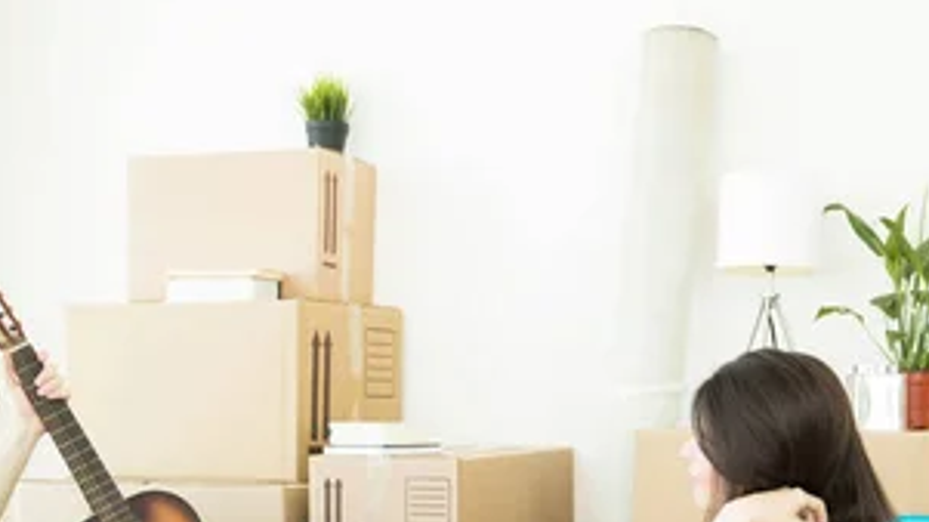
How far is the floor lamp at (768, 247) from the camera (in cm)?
380.5
